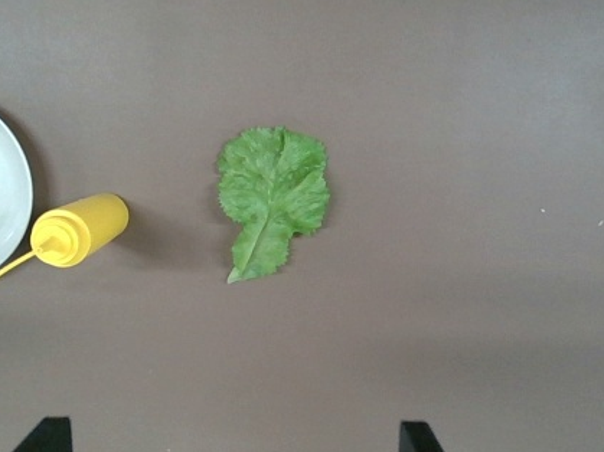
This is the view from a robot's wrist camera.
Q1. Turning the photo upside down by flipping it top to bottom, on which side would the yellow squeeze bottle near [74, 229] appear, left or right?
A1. Left

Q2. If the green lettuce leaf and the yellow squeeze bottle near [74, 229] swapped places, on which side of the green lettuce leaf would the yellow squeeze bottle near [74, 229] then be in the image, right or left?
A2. Right

